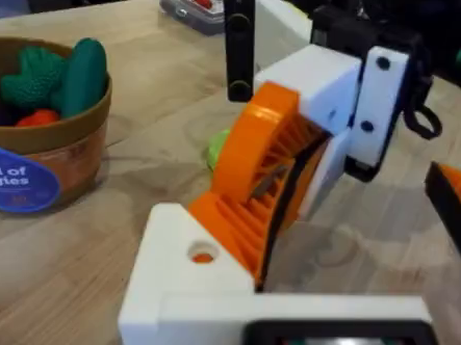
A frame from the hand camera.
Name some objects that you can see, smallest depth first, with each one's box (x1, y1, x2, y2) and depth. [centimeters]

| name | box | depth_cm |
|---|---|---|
| green toy cucumber | [51, 38, 107, 118] | 30.4 |
| green toy broccoli | [0, 47, 66, 110] | 31.4 |
| red toy vegetable | [16, 109, 60, 127] | 31.4 |

